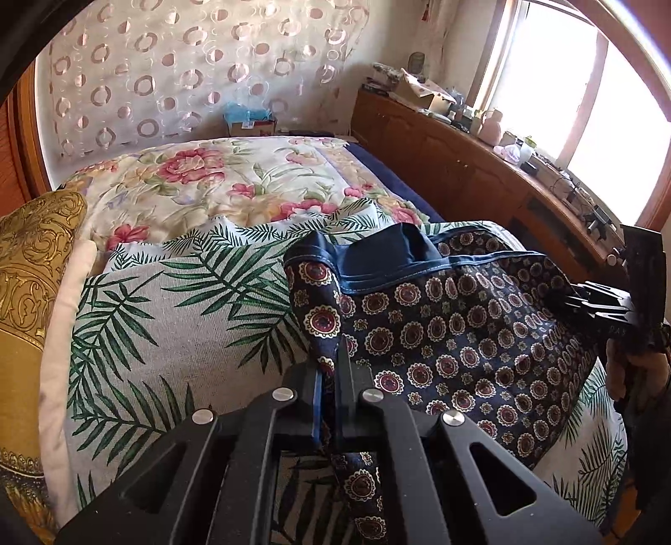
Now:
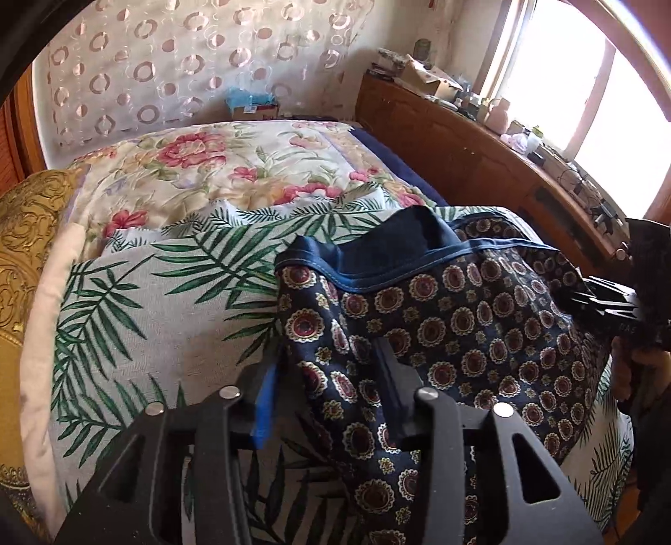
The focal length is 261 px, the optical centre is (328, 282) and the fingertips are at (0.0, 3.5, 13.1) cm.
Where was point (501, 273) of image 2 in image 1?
[477, 288]
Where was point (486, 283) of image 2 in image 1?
[462, 296]
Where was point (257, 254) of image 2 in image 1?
[255, 272]
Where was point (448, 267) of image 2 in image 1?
[431, 279]
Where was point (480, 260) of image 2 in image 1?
[457, 275]
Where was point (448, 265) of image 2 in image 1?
[431, 277]
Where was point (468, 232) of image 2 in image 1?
[452, 246]
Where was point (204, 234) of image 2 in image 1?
[208, 254]
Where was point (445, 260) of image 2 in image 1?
[427, 273]
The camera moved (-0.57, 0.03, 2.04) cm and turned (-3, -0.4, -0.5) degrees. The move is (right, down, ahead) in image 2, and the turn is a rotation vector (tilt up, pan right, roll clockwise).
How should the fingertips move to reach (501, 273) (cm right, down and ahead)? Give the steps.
Same point in image 1: (477, 288)
Lens distortion: too large to triangulate
Depth ≈ 14.2 cm
Right of the camera ≈ 11.2 cm
Down from the camera ≈ -0.6 cm
Offset = (right, down, depth) − fingertips = (11.2, -0.6, 14.2) − (0.0, 3.5, 13.1) = (11.2, -4.1, 1.1) cm
Would closing now pinch that exact spot? no
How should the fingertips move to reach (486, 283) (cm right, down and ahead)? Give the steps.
Same point in image 1: (462, 296)
Lens distortion: too large to triangulate
Depth ≈ 14.1 cm
Right of the camera ≈ 9.9 cm
Down from the camera ≈ 0.0 cm
Offset = (right, down, depth) − fingertips = (9.9, 0.0, 14.1) − (0.0, 3.5, 13.1) = (9.9, -3.5, 1.0) cm
Would closing now pinch that exact spot? no
